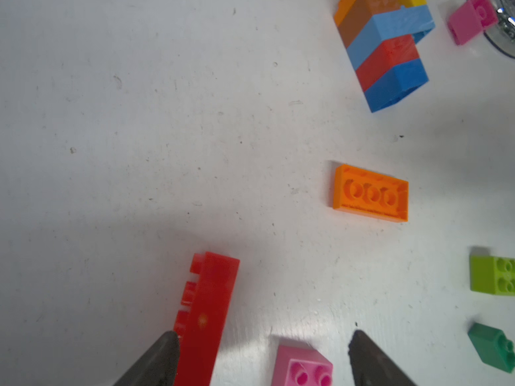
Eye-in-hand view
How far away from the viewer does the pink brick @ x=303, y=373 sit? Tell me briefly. The range from the camera to the pink brick @ x=303, y=373 is 13.9 centimeters.
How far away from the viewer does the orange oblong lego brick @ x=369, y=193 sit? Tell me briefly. The range from the camera to the orange oblong lego brick @ x=369, y=193 is 17.7 centimeters.
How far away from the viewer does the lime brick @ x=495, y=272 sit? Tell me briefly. The range from the camera to the lime brick @ x=495, y=272 is 19.4 centimeters.
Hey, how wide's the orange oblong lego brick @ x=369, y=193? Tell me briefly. In reality, the orange oblong lego brick @ x=369, y=193 is 3.3 centimeters wide.
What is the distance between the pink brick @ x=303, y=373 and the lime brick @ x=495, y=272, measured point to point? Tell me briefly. Measured point to point, the pink brick @ x=303, y=373 and the lime brick @ x=495, y=272 are 19.6 centimeters apart.
